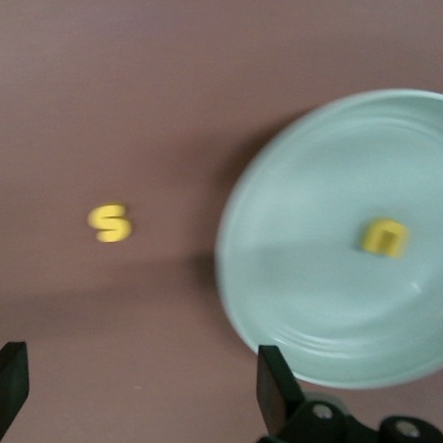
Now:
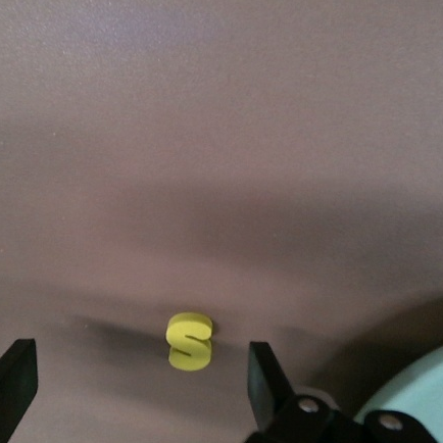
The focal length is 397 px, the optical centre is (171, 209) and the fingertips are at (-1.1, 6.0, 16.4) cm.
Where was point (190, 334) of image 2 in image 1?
[107, 215]
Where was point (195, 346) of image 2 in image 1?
[114, 223]
